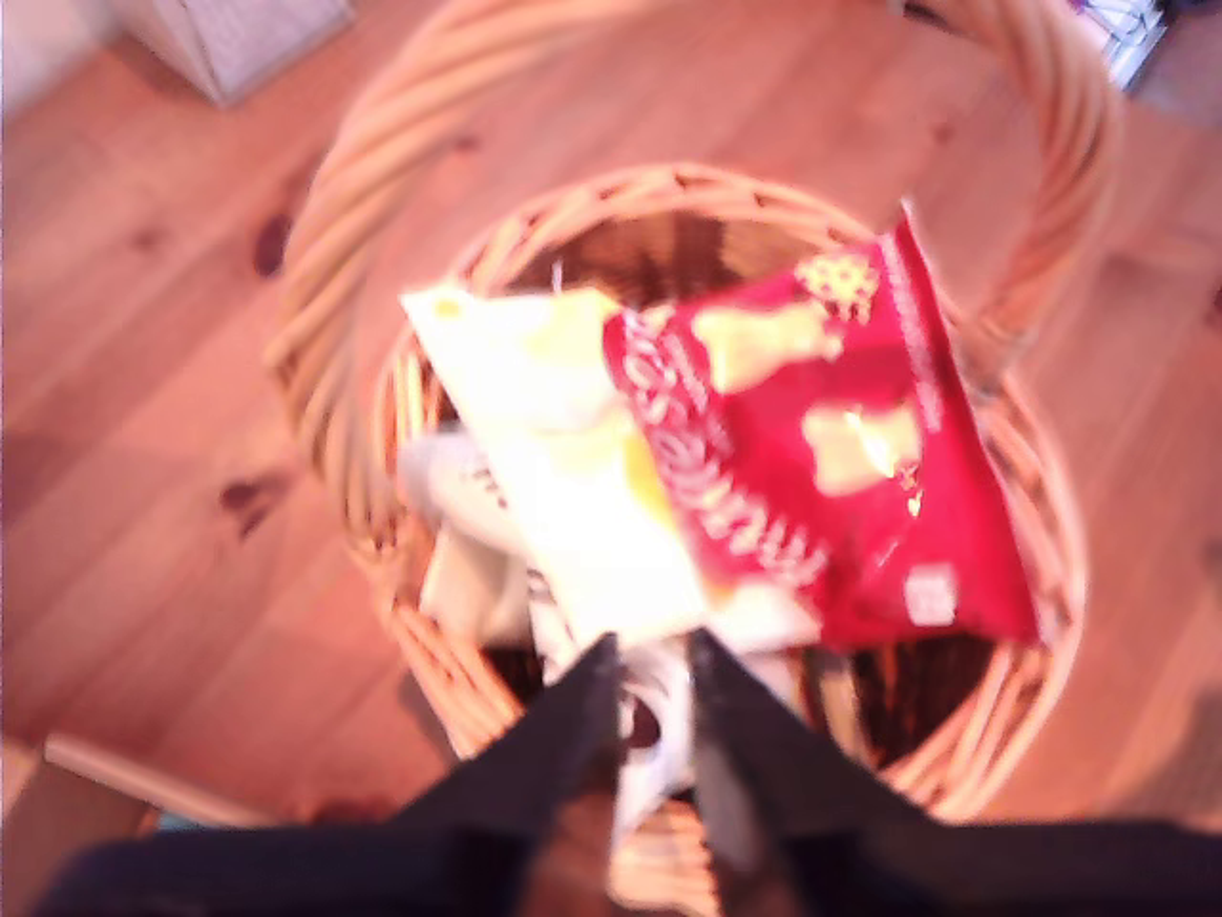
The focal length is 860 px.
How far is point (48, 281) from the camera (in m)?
0.461
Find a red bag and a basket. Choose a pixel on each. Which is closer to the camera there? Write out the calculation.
Red bag: at (799, 402), depth ≈ 22.6 cm
Basket: at (659, 230), depth ≈ 29.8 cm
Comparison: 22.6 < 29.8
Answer: red bag
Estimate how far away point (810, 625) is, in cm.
21.6
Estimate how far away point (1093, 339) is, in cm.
37.7
